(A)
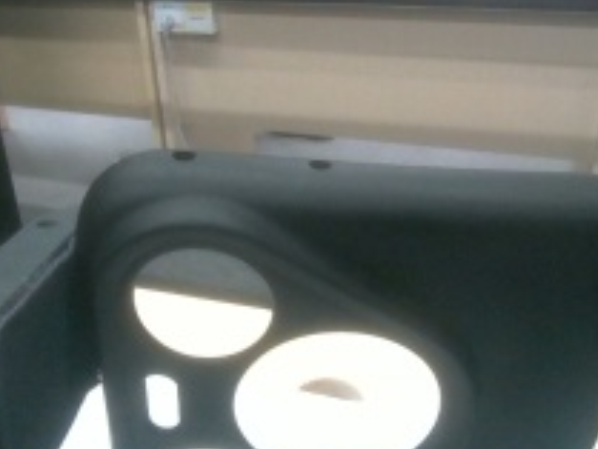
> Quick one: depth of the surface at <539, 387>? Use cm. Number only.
9
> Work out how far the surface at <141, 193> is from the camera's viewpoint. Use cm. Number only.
8
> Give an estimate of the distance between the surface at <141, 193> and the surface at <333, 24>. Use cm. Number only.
150
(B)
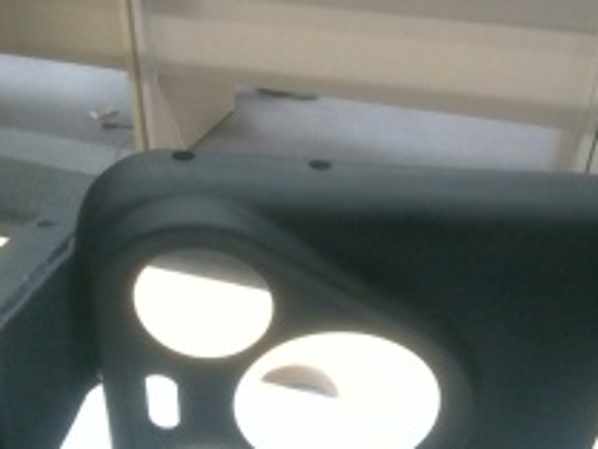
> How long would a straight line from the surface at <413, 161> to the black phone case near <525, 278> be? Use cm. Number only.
194
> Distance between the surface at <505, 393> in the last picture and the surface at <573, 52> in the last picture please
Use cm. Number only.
147
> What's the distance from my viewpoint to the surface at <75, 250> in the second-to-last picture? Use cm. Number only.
8
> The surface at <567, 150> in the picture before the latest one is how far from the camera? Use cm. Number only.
152
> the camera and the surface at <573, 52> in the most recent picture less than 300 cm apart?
Yep.
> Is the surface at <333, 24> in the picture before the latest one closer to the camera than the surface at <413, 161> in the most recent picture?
Yep.
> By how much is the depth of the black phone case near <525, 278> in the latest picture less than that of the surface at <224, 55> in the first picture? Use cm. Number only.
154
